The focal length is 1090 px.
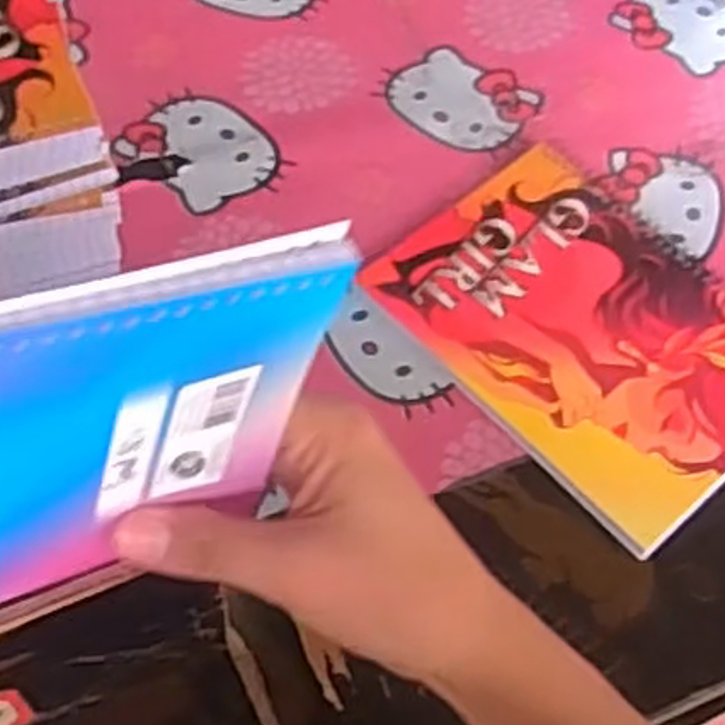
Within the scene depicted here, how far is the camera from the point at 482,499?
0.507 m

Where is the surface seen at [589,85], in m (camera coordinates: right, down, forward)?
(0.137, -0.167, 0.656)

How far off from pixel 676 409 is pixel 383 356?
0.478 ft

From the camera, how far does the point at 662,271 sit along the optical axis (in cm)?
57.5

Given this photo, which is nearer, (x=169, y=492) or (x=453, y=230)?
(x=169, y=492)

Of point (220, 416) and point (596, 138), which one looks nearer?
point (220, 416)

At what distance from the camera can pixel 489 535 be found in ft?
1.646

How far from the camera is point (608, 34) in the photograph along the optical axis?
0.684m

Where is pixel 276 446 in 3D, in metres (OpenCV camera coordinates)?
(-0.026, 0.026, 0.337)

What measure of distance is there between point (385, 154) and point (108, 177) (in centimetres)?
17.1

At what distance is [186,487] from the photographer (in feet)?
1.101

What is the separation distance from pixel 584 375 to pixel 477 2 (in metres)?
0.280

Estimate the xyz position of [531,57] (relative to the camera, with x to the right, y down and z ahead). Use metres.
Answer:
(0.103, -0.187, 0.665)

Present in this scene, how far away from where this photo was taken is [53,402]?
256mm

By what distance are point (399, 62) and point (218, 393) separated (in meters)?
0.409

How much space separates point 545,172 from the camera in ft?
1.995

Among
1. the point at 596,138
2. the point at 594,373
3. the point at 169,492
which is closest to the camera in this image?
the point at 169,492

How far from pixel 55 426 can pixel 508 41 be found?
485mm

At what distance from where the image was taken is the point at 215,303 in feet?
0.842

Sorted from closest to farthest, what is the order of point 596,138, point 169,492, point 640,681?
point 169,492, point 640,681, point 596,138

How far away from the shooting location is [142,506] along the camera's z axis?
33.5 centimetres

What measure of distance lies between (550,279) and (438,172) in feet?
0.315

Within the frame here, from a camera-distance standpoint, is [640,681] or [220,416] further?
[640,681]
